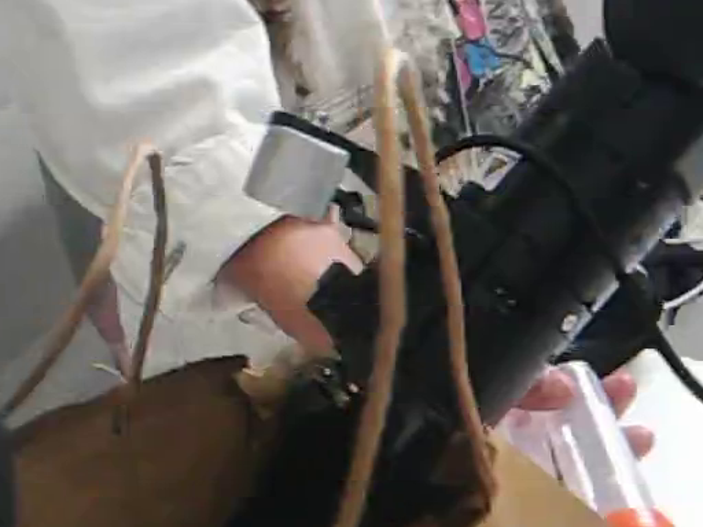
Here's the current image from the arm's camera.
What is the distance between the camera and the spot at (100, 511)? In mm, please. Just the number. 325
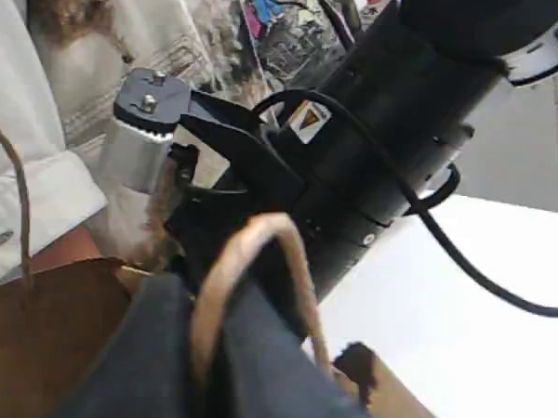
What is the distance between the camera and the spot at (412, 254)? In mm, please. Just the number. 809
